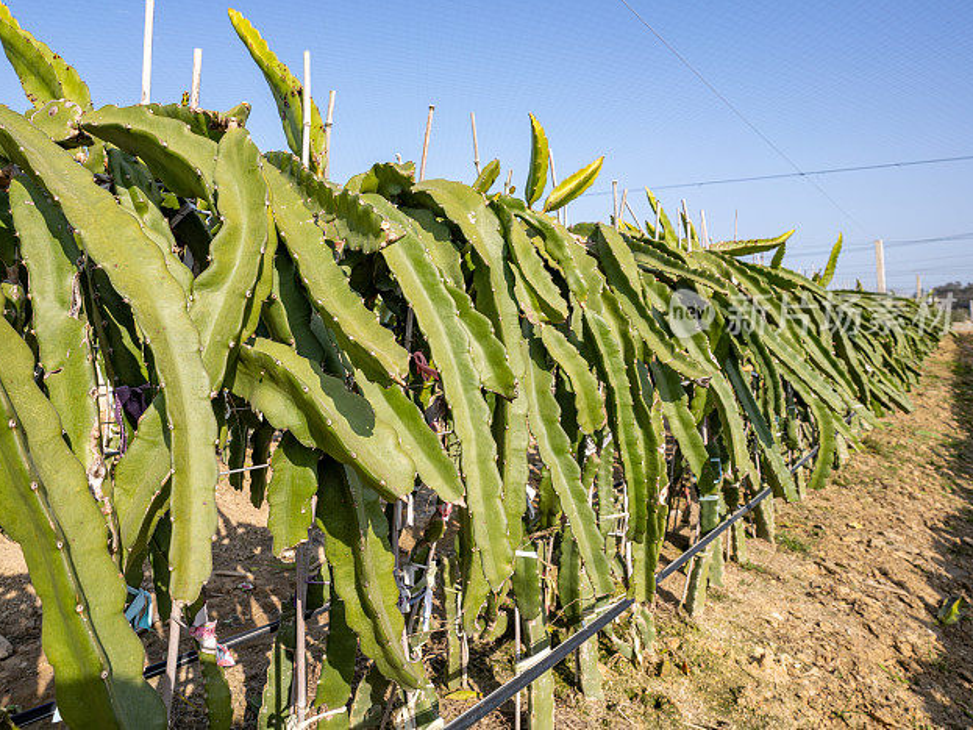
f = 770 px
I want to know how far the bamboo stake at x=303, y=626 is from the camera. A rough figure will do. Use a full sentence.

The depth of the bamboo stake at x=303, y=626 is 1.87 metres.

